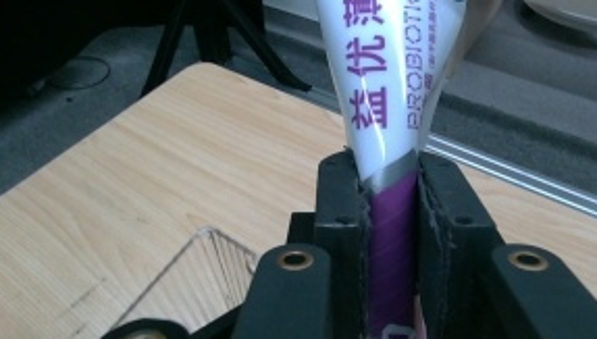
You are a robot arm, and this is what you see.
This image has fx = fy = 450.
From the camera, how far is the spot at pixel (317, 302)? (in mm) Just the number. 61
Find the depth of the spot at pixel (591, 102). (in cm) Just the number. 132.8
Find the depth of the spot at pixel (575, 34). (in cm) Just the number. 157.9
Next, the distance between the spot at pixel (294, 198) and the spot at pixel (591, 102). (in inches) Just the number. 52.2
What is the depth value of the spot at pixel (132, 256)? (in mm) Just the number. 381
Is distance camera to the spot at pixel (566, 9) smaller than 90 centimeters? nope
